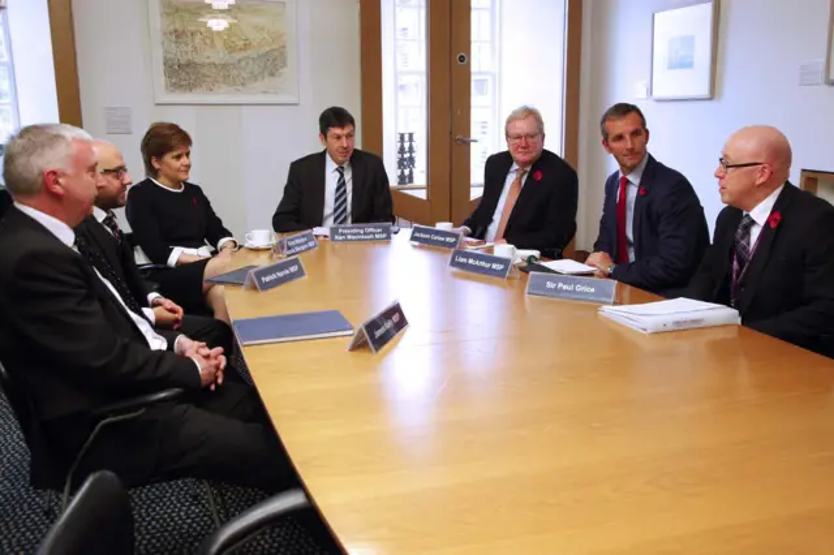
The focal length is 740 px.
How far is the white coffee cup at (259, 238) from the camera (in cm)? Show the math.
Edge pixels: (245, 238), (273, 237)
Real span ~ 12.3 cm
Span in pixels = sqrt((273 - 245)**2 + (238 - 237)**2) = 28 px
Distance from the camera = focal length * real span / span in pixels = 740 * 12.3 / 28 = 325.1 cm
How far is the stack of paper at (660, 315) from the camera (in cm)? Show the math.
Edge pixels: (612, 320), (735, 308)
Real span ~ 33.4 cm
Span in pixels = sqrt((735 - 612)**2 + (320 - 308)**2) = 124 px
Distance from the camera = focal length * real span / span in pixels = 740 * 33.4 / 124 = 199.3 cm
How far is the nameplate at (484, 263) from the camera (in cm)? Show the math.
Edge pixels: (450, 257), (510, 269)
Real span ~ 22.8 cm
Span in pixels = sqrt((510 - 450)**2 + (269 - 257)**2) = 61 px
Distance from the camera = focal length * real span / span in pixels = 740 * 22.8 / 61 = 276.6 cm
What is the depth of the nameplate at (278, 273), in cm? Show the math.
Edge pixels: (244, 284), (303, 266)
Real span ~ 21.8 cm
Span in pixels = sqrt((303 - 244)**2 + (284 - 266)**2) = 62 px
Distance from the camera = focal length * real span / span in pixels = 740 * 21.8 / 62 = 260.2 cm
